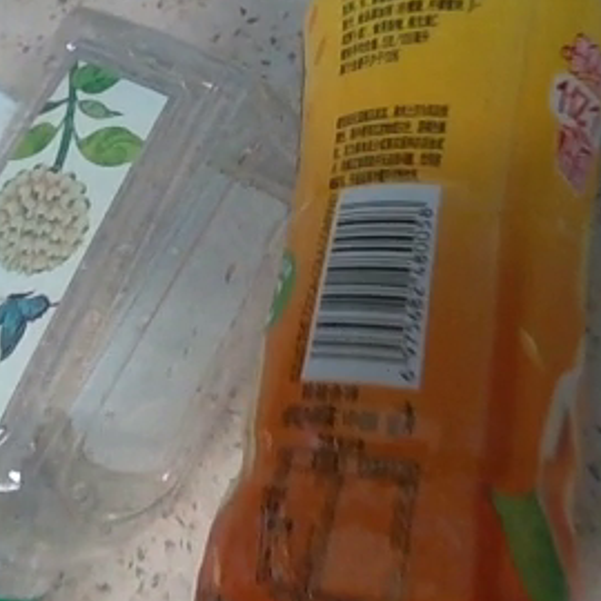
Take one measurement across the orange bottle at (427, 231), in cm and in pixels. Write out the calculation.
Physical span ≈ 5.2 cm
Opposite edges: (292, 206), (588, 261)
Apparent span = √((588 - 292)² + (261 - 206)²) = 301 px
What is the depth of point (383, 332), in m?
0.133
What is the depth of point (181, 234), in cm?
16.5
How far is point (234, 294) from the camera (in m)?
0.183
